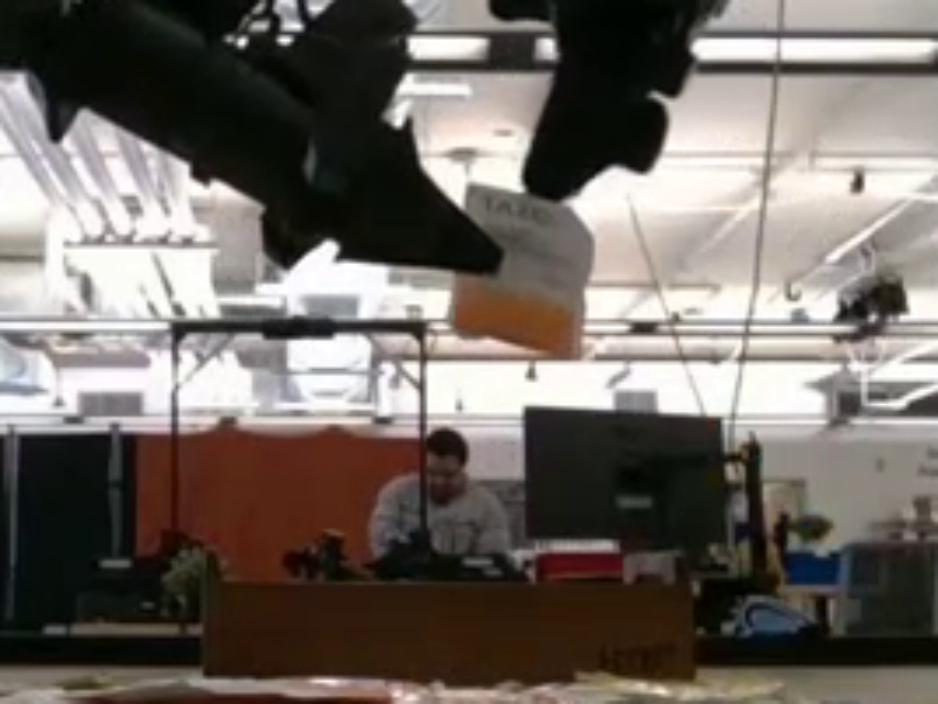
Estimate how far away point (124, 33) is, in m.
0.492
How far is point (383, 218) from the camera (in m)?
0.508
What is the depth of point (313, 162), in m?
0.437
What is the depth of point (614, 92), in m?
0.520
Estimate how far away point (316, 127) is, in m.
0.433
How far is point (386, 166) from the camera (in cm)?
49.3
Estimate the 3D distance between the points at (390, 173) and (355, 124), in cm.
8.3
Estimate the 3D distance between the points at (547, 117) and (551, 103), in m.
0.006
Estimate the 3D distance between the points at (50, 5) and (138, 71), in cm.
4.7
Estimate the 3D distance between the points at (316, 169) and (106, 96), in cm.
12.4
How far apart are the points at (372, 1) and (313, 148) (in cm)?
11.5
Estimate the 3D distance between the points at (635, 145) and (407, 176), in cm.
14.0
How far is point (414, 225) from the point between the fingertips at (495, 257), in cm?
4.4
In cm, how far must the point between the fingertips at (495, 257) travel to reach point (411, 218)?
4.6
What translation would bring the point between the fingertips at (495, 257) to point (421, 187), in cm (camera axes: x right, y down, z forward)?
-3.6, -2.8, -1.9
